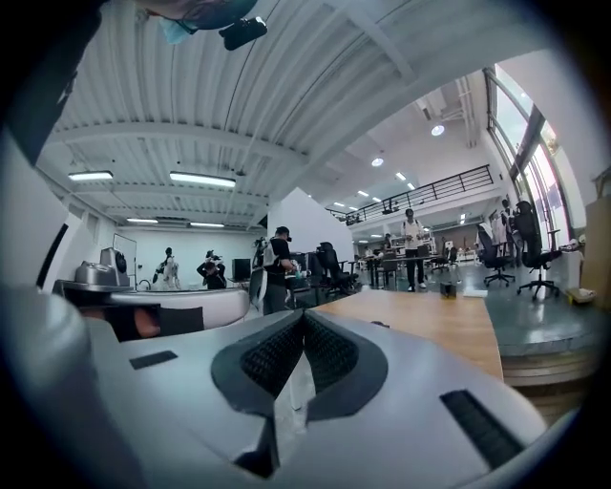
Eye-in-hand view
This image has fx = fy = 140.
**I want to know how far the spot at <254, 232> is from the camera. Roughly is fine.**
Approx. 5.8 m.

**Could you estimate how much farther the spot at <277, 193> is from the camera than the spot at <267, 165>? Roughly is fine.**
Approx. 0.8 m.

**Are the camera and the spot at <201, 142> less than 3 m apart? Return a boolean.**
True

**distance camera the spot at <307, 233>
Roughly is fine.**
Approx. 4.5 m.

